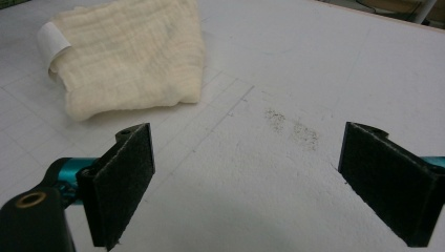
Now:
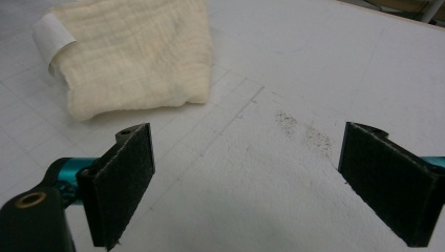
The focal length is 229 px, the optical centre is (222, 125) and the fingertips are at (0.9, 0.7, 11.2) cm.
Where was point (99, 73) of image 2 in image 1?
[96, 76]
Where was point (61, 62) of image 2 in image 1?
[59, 67]
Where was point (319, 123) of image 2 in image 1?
[307, 119]
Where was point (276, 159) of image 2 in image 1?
[265, 152]
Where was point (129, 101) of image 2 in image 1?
[124, 101]
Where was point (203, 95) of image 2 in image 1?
[195, 94]
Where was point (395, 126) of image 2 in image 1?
[379, 120]
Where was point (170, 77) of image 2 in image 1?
[163, 78]
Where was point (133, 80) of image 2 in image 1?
[128, 82]
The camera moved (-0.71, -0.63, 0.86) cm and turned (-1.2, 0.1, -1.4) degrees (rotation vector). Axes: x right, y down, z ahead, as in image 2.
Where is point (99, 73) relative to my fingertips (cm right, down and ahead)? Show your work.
Same point in image 1: (96, 76)
Lens distortion: small
With the camera's turn undone = (96, 76) rotated by (1.2, -0.1, 1.4) degrees = (96, 68)
Shift in y = 68 − 73 = -5 px, too small to triangulate
Depth ≈ 19.2 cm
Right of the camera = (x − centre x) × depth ÷ focal length = (99 − 222) × 19.2 ÷ 229 = -10.3 cm
Down from the camera = (y − centre y) × depth ÷ focal length = (73 − 125) × 19.2 ÷ 229 = -4.4 cm
From the fingertips = (right, down, depth) − fingertips = (-10.3, -4.4, 19.2) − (0.9, 0.7, 11.2) = (-11.2, -5.1, 8.0) cm
Between the fingers? no
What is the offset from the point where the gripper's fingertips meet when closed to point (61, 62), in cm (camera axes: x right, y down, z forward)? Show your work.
Same point in image 1: (59, 67)
Lens distortion: small
With the camera's turn undone = (59, 67) rotated by (1.2, -0.1, 1.4) degrees = (59, 58)
Shift in y = 58 − 62 = -4 px, too small to triangulate
Depth ≈ 18.5 cm
Right of the camera = (x − centre x) × depth ÷ focal length = (61 − 222) × 18.5 ÷ 229 = -13.0 cm
Down from the camera = (y − centre y) × depth ÷ focal length = (62 − 125) × 18.5 ÷ 229 = -5.1 cm
From the fingertips = (right, down, depth) − fingertips = (-13.0, -5.1, 18.5) − (0.9, 0.7, 11.2) = (-13.9, -5.8, 7.3) cm
Between the fingers? no
